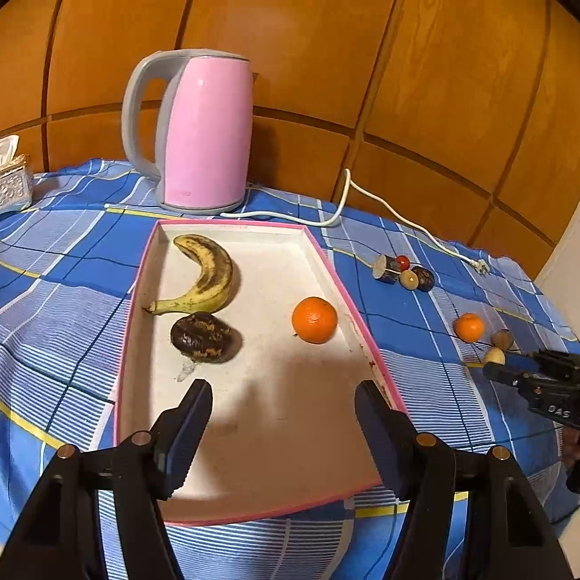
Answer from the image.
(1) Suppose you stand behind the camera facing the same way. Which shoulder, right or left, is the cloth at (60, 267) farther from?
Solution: Right.
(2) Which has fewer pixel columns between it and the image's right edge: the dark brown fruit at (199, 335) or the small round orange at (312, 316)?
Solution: The small round orange.
